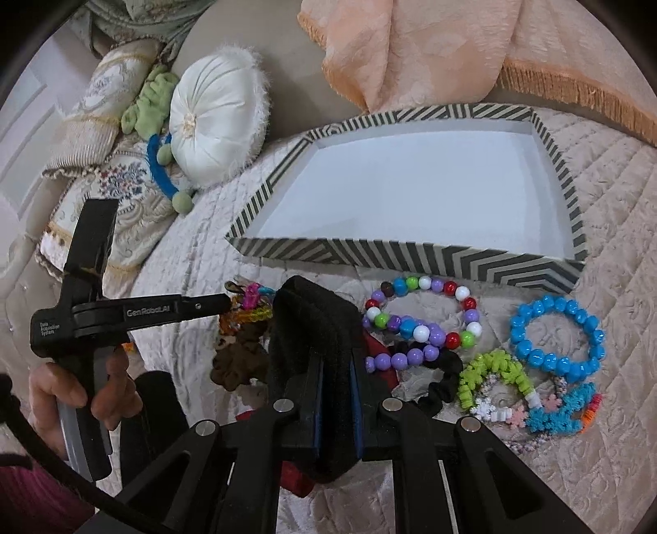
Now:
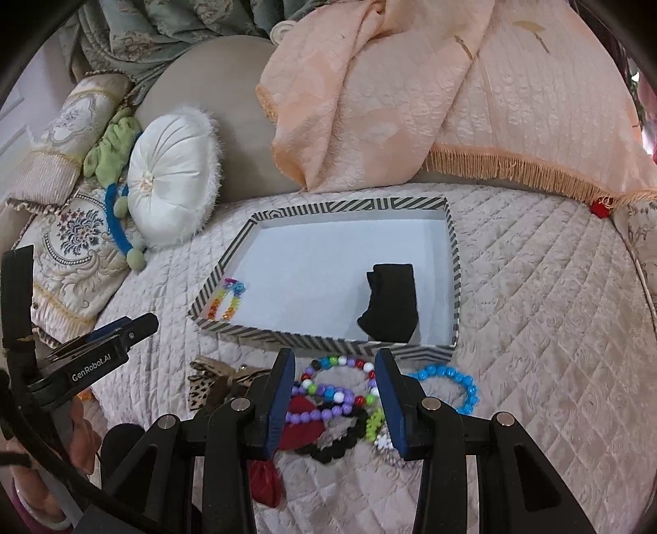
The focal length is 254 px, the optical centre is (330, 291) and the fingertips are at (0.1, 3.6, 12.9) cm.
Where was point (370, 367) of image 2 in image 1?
[465, 292]
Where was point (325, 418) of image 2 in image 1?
[398, 367]
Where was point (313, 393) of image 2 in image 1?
[383, 326]
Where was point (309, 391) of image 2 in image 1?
[377, 324]
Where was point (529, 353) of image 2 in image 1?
[648, 298]
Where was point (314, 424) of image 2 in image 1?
[381, 375]
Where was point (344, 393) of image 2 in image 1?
[429, 328]
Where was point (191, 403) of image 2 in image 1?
[219, 341]
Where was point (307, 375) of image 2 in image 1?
[375, 301]
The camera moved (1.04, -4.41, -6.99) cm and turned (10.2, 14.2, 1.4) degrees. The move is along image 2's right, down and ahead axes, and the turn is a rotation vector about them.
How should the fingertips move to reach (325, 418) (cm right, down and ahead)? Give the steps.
Same point in image 1: (398, 367)
Lens distortion: too large to triangulate
Estimated depth ≈ 19.1 cm
Right of the camera ≈ -0.4 cm
Down from the camera ≈ 10.5 cm
From the fingertips = (right, down, depth) − fingertips = (-0.4, 10.5, 19.1) − (0.1, 3.6, 12.9) = (-0.5, 6.9, 6.2) cm
Between the fingers? no
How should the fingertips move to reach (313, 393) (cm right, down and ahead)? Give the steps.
Same point in image 1: (383, 326)
Lens distortion: too large to triangulate
Estimated depth ≈ 21.3 cm
Right of the camera ≈ -1.5 cm
Down from the camera ≈ 9.1 cm
From the fingertips = (right, down, depth) − fingertips = (-1.5, 9.1, 21.3) − (0.1, 3.6, 12.9) = (-1.6, 5.5, 8.4) cm
Between the fingers? no
